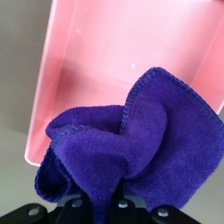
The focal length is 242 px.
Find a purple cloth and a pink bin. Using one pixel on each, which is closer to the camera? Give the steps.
Purple cloth: pixel (134, 134), depth: about 15.5 cm
Pink bin: pixel (128, 16), depth: about 36.3 cm
Comparison: 15.5 < 36.3
Closer: purple cloth
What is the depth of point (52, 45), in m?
0.297
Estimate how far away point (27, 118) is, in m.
0.438
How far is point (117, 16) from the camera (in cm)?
36.2
